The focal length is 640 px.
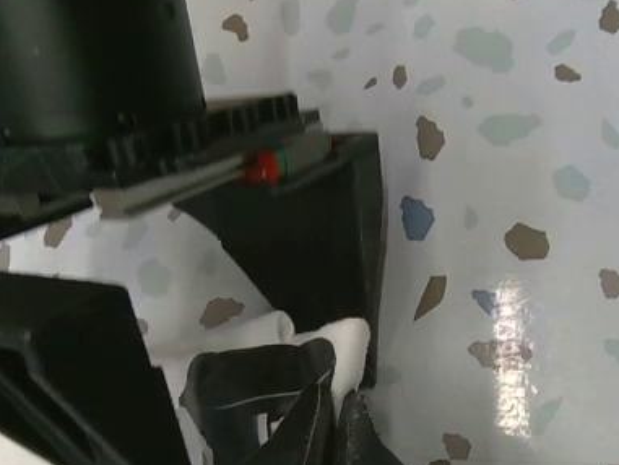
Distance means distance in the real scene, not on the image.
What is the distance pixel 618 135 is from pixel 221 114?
0.133m

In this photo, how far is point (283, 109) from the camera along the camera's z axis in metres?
0.180

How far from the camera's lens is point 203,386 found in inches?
6.48

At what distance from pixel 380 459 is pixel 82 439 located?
80 mm

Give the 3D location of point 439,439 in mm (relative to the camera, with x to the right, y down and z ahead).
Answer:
(43, 69, 203)

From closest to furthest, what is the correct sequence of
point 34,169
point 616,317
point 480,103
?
point 34,169 → point 616,317 → point 480,103

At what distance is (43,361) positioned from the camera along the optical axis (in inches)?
4.49

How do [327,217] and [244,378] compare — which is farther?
[327,217]

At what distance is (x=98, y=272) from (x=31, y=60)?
16.5 cm

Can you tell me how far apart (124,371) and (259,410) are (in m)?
0.044

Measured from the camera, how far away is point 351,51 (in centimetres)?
27.3

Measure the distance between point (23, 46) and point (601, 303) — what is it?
0.173 metres

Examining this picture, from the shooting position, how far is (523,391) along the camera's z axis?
0.195m

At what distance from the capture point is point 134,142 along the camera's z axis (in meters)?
0.139

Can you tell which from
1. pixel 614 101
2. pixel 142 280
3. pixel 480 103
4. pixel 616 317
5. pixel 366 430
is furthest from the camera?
pixel 142 280

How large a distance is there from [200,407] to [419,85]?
0.153 m

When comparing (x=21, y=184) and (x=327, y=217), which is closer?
(x=21, y=184)

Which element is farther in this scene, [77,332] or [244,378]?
[244,378]

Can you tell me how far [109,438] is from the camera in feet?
0.411

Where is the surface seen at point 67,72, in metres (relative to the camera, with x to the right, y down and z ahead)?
(-0.053, -0.035, 0.150)

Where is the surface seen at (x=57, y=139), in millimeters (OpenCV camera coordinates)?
(-57, -21, 152)

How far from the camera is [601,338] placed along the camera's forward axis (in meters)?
0.189

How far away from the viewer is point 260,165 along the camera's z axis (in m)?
0.168
